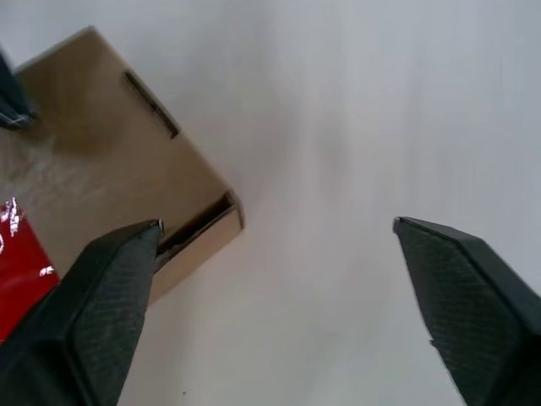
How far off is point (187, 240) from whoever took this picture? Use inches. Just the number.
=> 4.4
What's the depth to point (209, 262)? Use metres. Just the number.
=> 0.142
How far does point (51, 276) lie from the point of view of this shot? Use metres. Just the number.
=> 0.107
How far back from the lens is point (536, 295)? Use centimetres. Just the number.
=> 6.1
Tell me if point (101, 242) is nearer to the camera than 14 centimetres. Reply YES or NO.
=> YES
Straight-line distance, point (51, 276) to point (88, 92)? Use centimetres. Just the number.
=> 6.7
